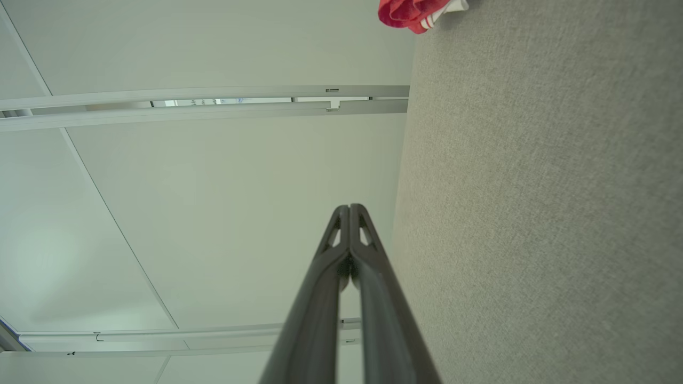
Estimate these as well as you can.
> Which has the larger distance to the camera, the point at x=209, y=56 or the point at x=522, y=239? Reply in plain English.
As for the point at x=209, y=56 and the point at x=522, y=239, the farther away is the point at x=209, y=56.
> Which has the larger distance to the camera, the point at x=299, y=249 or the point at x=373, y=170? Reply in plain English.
As for the point at x=299, y=249 and the point at x=373, y=170, the farther away is the point at x=299, y=249.
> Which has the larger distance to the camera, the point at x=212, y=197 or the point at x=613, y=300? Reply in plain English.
As for the point at x=212, y=197 and the point at x=613, y=300, the farther away is the point at x=212, y=197.
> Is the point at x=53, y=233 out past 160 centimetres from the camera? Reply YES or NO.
NO
